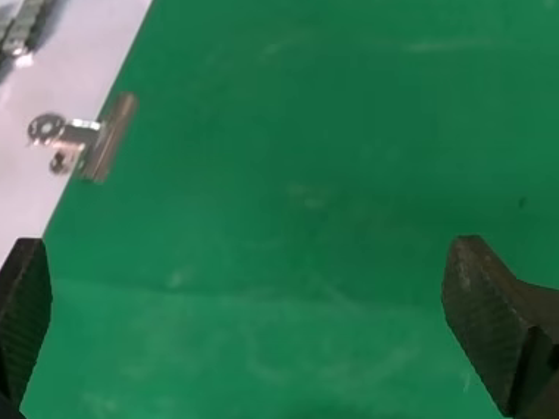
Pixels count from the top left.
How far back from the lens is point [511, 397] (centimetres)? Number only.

13.3

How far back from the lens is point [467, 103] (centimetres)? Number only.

37.8

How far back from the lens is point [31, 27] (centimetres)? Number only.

69.5

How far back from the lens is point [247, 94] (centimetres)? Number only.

40.9

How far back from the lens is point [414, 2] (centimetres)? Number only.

44.3

